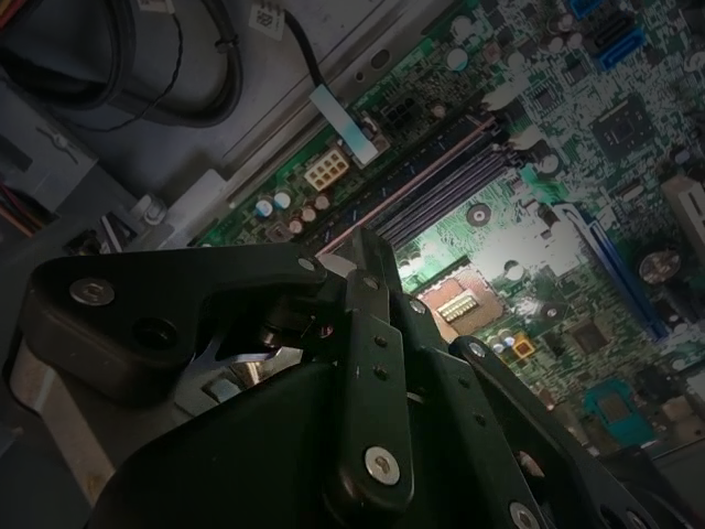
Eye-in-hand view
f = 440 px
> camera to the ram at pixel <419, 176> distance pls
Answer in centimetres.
17.1 cm
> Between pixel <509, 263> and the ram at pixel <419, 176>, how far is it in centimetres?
8.6 cm
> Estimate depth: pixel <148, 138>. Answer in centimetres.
21.2 cm
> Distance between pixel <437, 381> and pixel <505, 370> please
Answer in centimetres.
3.3 cm
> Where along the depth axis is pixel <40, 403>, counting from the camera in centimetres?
6.8 cm
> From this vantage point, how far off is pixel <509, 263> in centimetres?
22.6 cm
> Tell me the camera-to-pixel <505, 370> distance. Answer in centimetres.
11.4 cm
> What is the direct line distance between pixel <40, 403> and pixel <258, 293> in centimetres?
4.4 cm
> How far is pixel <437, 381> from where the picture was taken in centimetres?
8.9 cm
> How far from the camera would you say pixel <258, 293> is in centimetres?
9.8 cm
